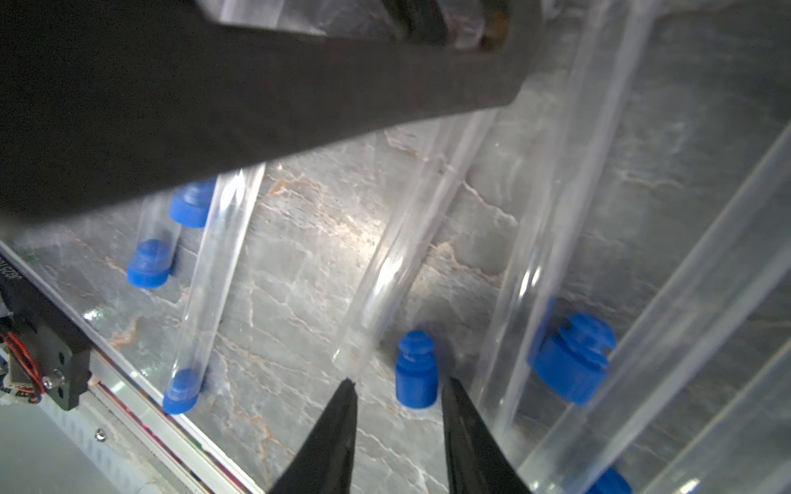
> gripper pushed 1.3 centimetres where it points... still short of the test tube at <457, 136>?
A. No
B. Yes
B.
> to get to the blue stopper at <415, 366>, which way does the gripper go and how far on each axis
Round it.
1 centimetre right / 1 centimetre up / 0 centimetres forward
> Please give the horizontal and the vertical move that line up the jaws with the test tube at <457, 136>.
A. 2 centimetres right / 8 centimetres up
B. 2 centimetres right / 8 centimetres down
A.
